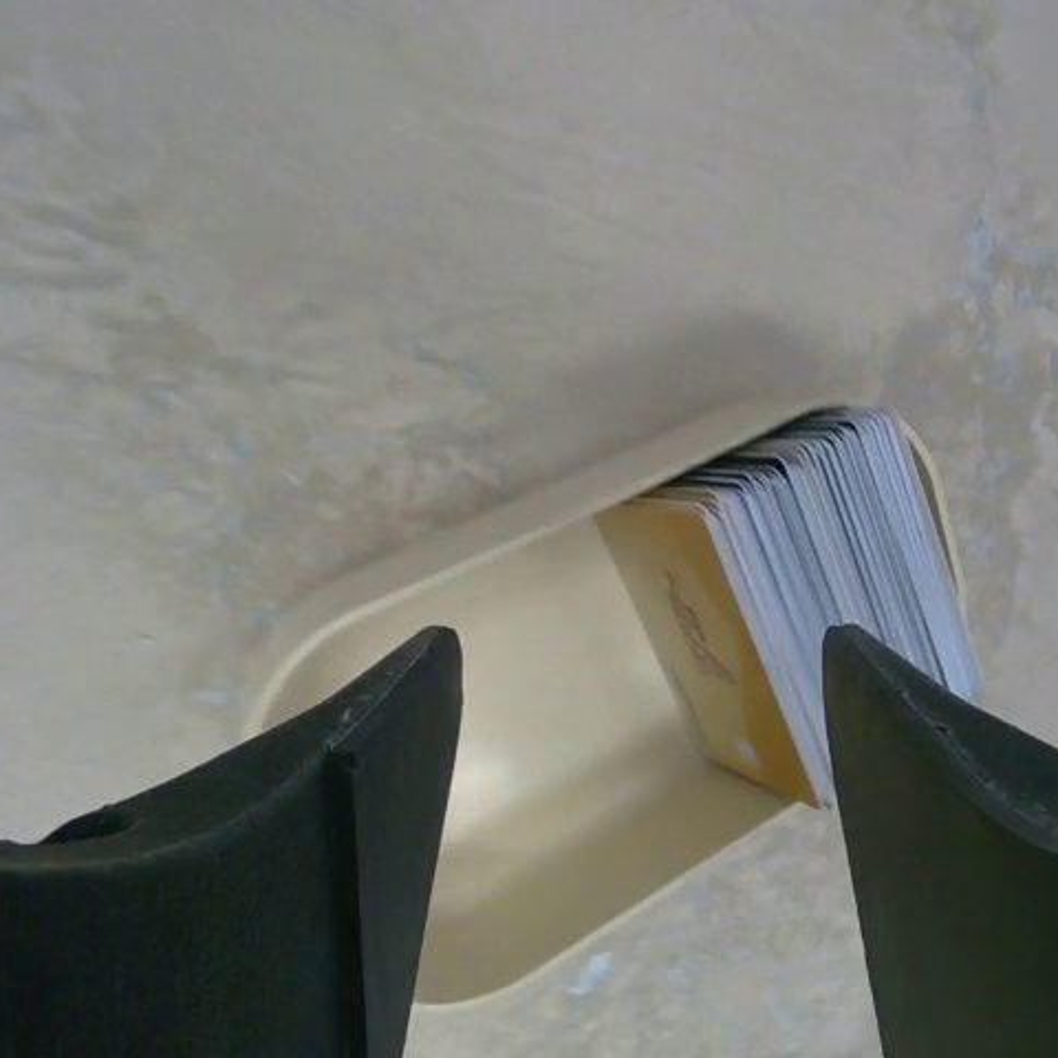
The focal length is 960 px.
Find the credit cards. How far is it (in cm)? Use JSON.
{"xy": [801, 594], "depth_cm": 22.5}
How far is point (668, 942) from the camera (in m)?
0.30
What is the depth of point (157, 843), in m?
0.07
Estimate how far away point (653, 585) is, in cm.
25.3
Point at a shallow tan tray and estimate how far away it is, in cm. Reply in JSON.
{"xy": [534, 730], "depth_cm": 26.5}
